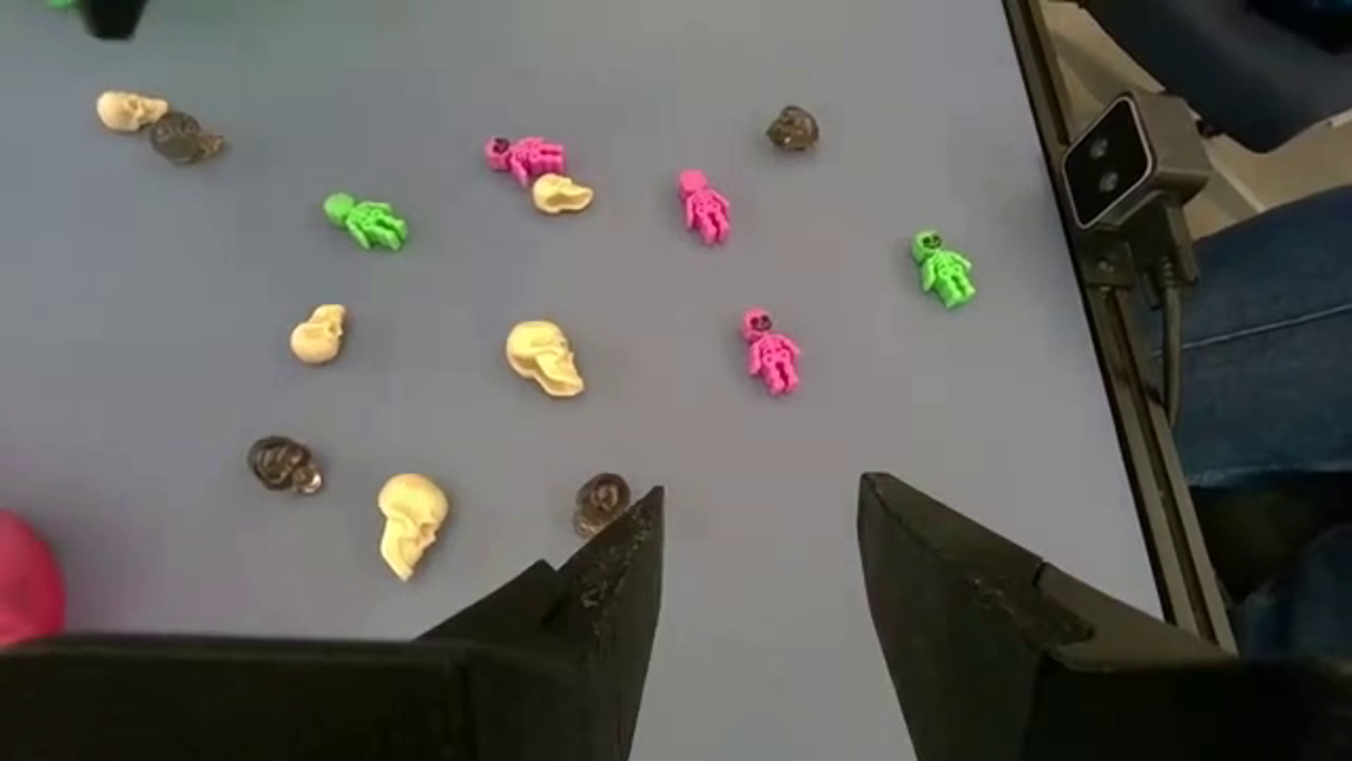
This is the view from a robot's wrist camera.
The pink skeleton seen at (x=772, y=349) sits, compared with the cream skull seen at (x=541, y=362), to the right in the photo.
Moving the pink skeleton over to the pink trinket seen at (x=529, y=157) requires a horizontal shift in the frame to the left.
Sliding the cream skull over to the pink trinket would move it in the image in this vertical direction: up.
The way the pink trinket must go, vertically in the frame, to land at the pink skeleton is down.
